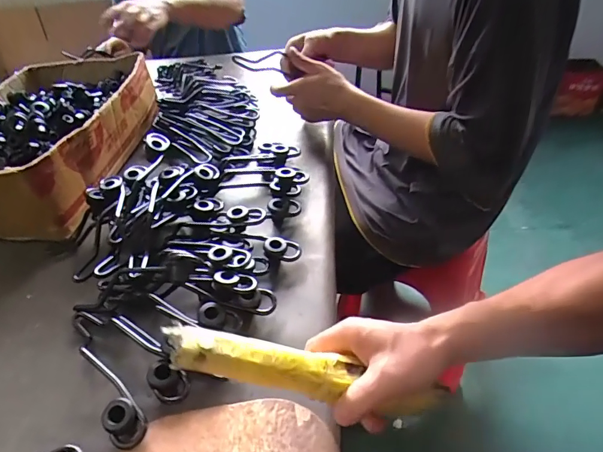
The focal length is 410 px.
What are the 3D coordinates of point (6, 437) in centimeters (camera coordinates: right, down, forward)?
(-30.3, 21.7, 40.3)

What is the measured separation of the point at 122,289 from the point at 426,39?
2.240ft

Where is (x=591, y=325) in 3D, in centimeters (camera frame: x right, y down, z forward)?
(24.8, 8.6, 37.3)

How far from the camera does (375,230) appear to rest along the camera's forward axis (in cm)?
81.1

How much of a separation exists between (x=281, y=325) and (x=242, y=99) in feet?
1.806

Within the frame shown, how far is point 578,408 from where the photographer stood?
1.069m

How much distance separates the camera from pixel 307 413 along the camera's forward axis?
0.397 m

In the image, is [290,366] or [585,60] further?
[585,60]

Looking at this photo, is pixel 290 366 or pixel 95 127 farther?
pixel 95 127

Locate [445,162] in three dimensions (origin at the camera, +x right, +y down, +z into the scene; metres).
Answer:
(0.230, -0.102, 0.688)

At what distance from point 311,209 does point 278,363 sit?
0.345 metres

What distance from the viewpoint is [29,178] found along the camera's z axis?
21.04 inches

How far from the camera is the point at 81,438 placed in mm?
399

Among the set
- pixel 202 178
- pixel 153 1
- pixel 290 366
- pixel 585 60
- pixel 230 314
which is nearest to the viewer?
pixel 290 366

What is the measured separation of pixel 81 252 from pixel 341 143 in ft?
2.185

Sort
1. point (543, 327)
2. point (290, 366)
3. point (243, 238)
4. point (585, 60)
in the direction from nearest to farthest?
1. point (290, 366)
2. point (543, 327)
3. point (243, 238)
4. point (585, 60)

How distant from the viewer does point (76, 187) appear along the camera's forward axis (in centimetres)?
62.3

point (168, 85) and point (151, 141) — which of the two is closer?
point (151, 141)

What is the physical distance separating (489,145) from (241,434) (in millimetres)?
554

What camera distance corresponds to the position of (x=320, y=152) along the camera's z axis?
0.775 metres

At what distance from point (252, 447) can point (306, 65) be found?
0.622 metres

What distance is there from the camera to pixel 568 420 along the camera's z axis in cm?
107.2

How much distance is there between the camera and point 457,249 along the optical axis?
855 millimetres
